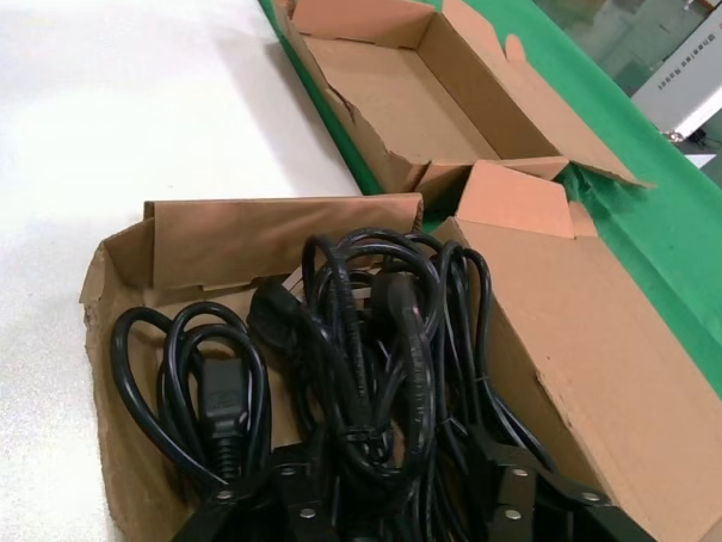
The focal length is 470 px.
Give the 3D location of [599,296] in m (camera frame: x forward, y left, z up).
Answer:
(0.391, -0.202, -0.022)

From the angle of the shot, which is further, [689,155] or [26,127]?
[689,155]

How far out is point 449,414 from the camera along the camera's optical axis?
25.0cm

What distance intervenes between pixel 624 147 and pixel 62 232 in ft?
2.190

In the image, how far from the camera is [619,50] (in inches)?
144.97

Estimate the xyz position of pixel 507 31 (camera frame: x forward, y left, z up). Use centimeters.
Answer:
(72.9, -23.2, 37.9)

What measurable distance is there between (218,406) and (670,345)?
379mm

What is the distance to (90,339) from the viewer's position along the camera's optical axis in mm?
196

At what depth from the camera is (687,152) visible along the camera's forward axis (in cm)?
219.3

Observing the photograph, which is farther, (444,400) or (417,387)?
(444,400)

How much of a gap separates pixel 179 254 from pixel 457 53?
407 mm

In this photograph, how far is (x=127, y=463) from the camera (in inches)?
7.27

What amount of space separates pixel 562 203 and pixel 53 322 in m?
0.394

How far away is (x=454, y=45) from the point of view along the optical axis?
0.511 metres

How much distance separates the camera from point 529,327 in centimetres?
30.0

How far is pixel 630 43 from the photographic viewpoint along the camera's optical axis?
389.0 cm

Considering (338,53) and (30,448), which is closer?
(30,448)
